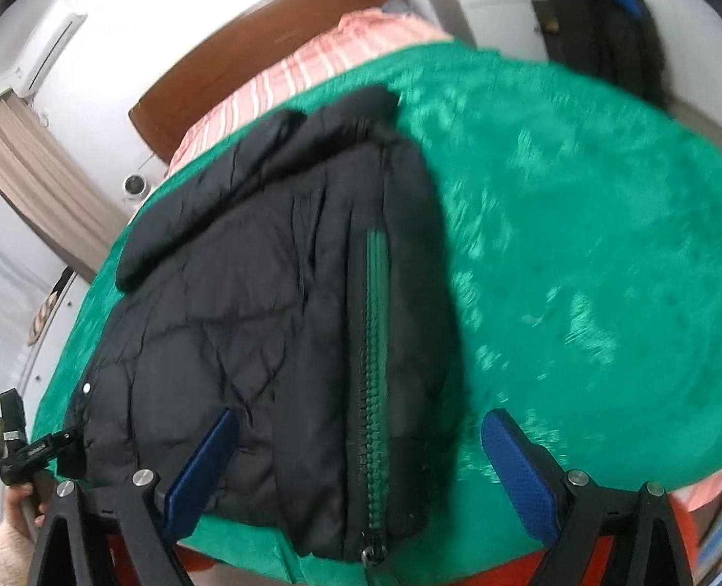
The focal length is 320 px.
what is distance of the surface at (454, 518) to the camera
Close to 11.4 centimeters.
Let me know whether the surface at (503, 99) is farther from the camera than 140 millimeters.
yes
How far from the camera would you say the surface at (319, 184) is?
The surface at (319, 184) sits about 25.0 centimeters away.
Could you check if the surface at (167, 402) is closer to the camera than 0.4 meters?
yes
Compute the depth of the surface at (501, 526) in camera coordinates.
Roughly 10.2 centimeters.
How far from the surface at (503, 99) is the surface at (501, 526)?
40.0 centimeters
